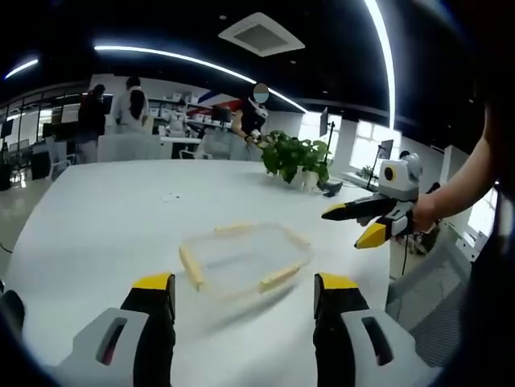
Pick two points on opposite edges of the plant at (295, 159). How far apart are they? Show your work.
Real span ≈ 19.5 cm
Edge pixels: (291, 180), (300, 141)
Span in pixels = √((300 − 291)² + (180 − 141)²) = 40 px
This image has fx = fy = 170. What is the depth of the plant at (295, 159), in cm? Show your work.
Distance from the camera = focal length × real span ÷ span in pixels = 170 × 19.5 ÷ 40 = 82.9 cm
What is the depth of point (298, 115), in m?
5.566
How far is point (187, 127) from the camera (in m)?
4.629
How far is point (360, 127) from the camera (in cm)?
448.7
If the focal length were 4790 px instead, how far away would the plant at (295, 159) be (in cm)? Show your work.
Distance from the camera = focal length × real span ÷ span in pixels = 4790 × 19.5 ÷ 40 = 2335.1 cm
